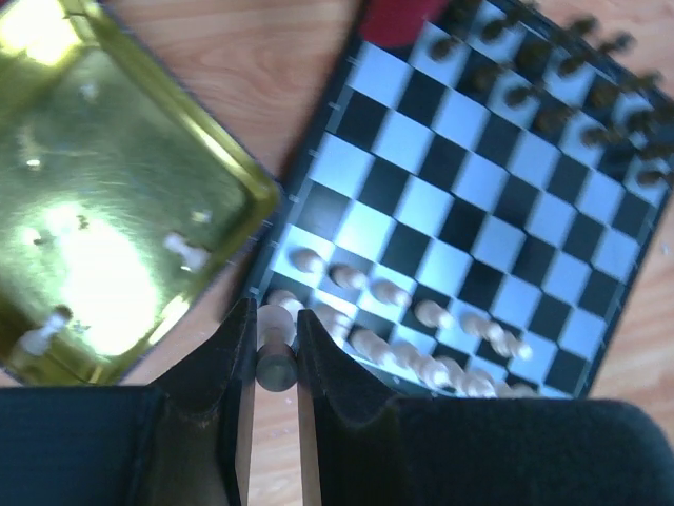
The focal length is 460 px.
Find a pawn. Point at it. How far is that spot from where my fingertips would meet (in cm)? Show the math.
Where the fingertips would meet: at (277, 314), depth ≈ 14.9 cm
Pawn: at (348, 276), depth ≈ 29.5 cm
Ahead = object depth - fingertip depth = 29.5 - 14.9 = 14.6 cm
Right of the fingertips ≈ 4.5 cm
Down from the fingertips ≈ -0.6 cm
Straight-line distance = √(ahead² + right² + down²) = √(14.6² + 4.5² + (-0.6)²) = 15.3 cm
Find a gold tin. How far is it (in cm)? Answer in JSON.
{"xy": [13, 192], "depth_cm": 27.3}
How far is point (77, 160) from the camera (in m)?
0.279
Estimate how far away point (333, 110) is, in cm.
29.1
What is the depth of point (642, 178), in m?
0.334
